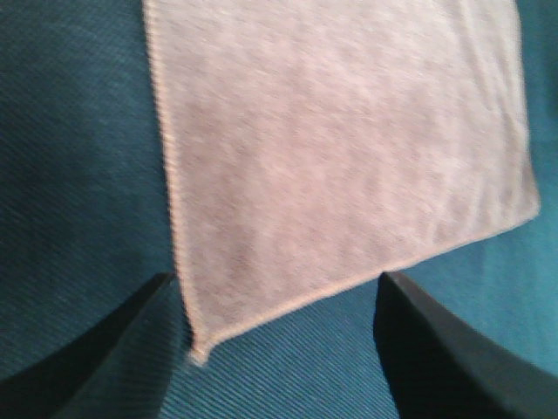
In the wrist-mounted camera's picture, how far above or below the tool's aim does the towel near [349, 149] appear? Use m. Format: JSON Use signs: + is up.
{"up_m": 0.014}
Which way to the towel near [349, 149] from the tool tip, left or right? Format: JSON
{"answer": "right"}
Along the gripper's forward direction, how far do the fingertips have left to the towel near [349, 149]? Use m. Format: JSON
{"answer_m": 0.109}
